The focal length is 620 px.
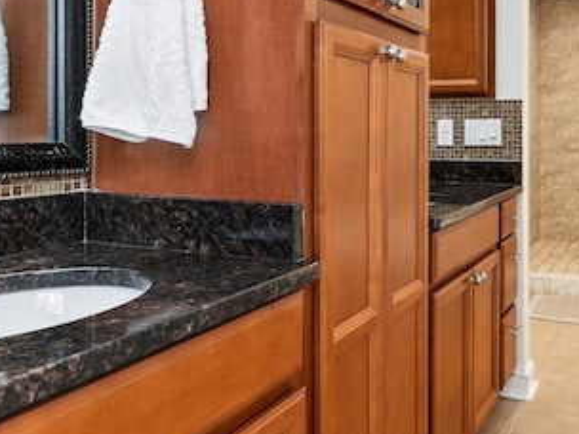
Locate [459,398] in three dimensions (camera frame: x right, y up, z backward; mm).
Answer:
(516, -539, -1902)

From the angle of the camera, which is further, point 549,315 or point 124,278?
point 549,315

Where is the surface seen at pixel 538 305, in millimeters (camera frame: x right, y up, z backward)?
(1517, -544, -3718)

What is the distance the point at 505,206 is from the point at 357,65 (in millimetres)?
1278

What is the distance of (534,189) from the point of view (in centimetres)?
492

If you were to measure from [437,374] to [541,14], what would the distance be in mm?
4193

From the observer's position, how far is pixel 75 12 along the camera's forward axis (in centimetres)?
130

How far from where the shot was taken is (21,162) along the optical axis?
49.6 inches

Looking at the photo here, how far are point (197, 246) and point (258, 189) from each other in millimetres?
167

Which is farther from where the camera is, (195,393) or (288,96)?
(288,96)

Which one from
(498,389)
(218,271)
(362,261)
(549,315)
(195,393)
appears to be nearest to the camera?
(195,393)

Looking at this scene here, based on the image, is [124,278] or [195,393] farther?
[124,278]

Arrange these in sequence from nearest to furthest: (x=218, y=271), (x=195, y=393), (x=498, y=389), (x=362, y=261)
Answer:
(x=195, y=393), (x=218, y=271), (x=362, y=261), (x=498, y=389)

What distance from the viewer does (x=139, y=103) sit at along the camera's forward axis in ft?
3.79

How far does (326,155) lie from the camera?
3.68 ft

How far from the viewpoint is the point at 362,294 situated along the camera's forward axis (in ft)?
4.22

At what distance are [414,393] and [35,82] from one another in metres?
1.09

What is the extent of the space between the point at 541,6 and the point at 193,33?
15.1 ft

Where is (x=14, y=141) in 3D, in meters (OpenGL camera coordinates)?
(-0.50, 0.15, -1.27)

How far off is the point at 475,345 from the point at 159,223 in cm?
117

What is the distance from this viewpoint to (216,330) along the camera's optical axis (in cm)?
90

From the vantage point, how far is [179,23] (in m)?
1.12

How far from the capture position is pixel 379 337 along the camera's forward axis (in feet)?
4.47
